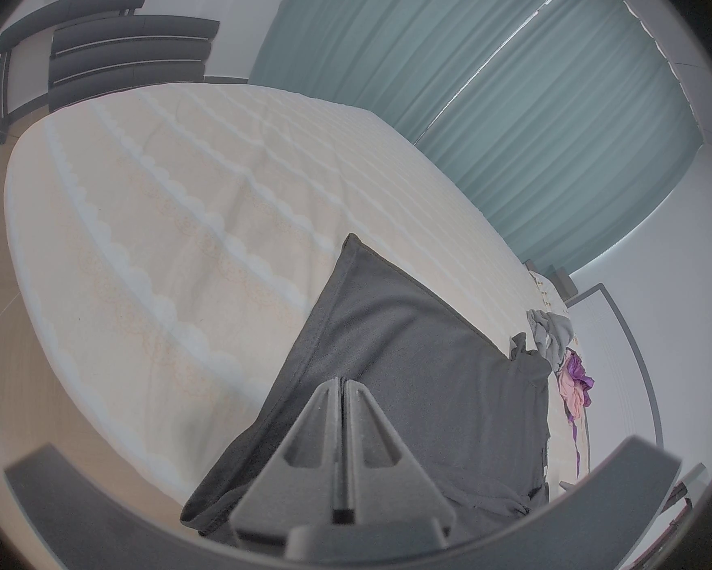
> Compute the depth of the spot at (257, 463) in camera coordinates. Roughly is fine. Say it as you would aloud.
Four inches.
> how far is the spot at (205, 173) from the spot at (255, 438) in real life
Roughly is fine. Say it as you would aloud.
Nine inches.
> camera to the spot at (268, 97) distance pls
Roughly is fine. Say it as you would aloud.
Fifteen inches.
